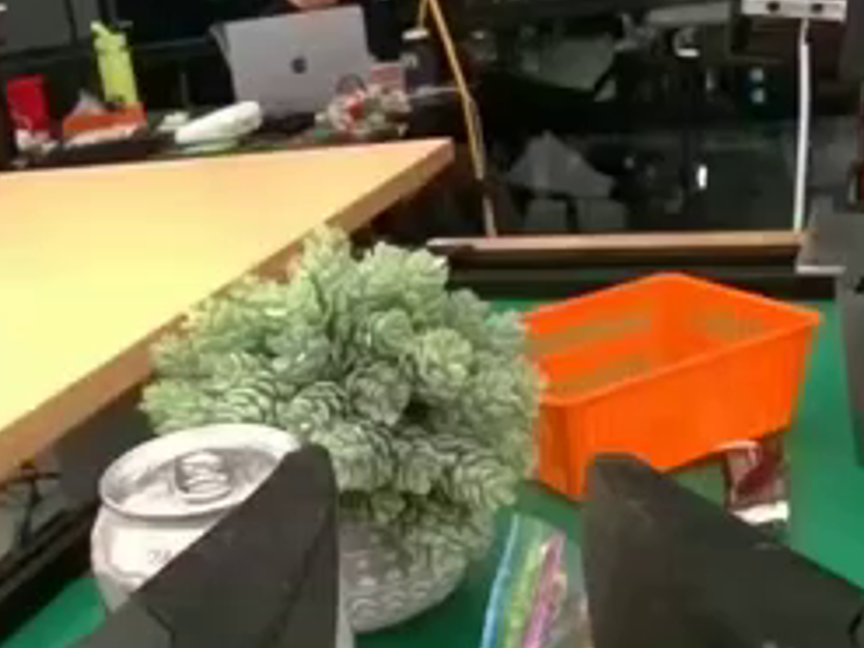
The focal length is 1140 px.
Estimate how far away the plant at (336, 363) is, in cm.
41.5
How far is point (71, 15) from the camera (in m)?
3.327
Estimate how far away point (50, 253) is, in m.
1.045
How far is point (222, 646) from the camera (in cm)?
6.8
